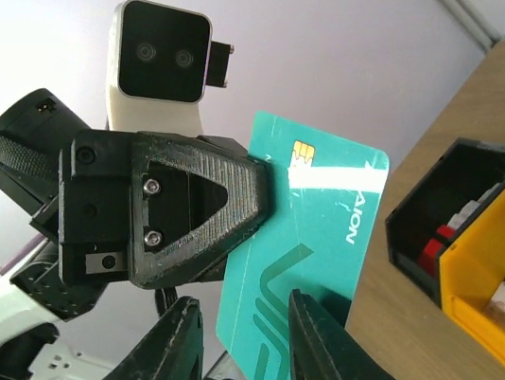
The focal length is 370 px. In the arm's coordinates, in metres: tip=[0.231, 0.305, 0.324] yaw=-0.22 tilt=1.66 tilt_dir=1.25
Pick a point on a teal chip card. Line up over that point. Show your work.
Teal chip card: pixel (320, 273)
Going straight down, the gripper lands: below the picture
Offset right in the picture ≈ 0.021 m
Offset up in the picture ≈ 0.003 m
Picture right, in the arm's axes = (cos(yaw), sin(yaw)) = (cos(-0.22), sin(-0.22)) = (0.976, -0.218)
Picture up, in the arm's axes = (-sin(yaw), cos(yaw)) = (0.218, 0.976)
Move = offset right · picture right + offset up · picture up = 0.021 · (0.976, -0.218) + 0.003 · (0.218, 0.976) = (0.021, -0.002) m
Goal = tip + move = (0.231, 0.305) + (0.021, -0.002) = (0.252, 0.303) m
Length of the move = √(0.021² + (-0.002)²) = 0.021 m
Lined up already (within 0.02 m)? 0.021 ≥ 0.02, so no
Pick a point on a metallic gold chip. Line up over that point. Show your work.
Metallic gold chip: pixel (303, 153)
Going straight down, the gripper lands: below the picture
Offset right in the picture ≈ 0.040 m
Offset up in the picture ≈ 0.015 m
Picture right, in the arm's axes = (cos(yaw), sin(yaw)) = (cos(-0.22), sin(-0.22)) = (0.976, -0.218)
Picture up, in the arm's axes = (-sin(yaw), cos(yaw)) = (0.218, 0.976)
Move = offset right · picture right + offset up · picture up = 0.040 · (0.976, -0.218) + 0.015 · (0.218, 0.976) = (0.042, 0.006) m
Goal = tip + move = (0.231, 0.305) + (0.042, 0.006) = (0.273, 0.311) m
Length of the move = √(0.042² + 0.006²) = 0.042 m
Lined up already (within 0.02 m)? 0.042 ≥ 0.02, so no
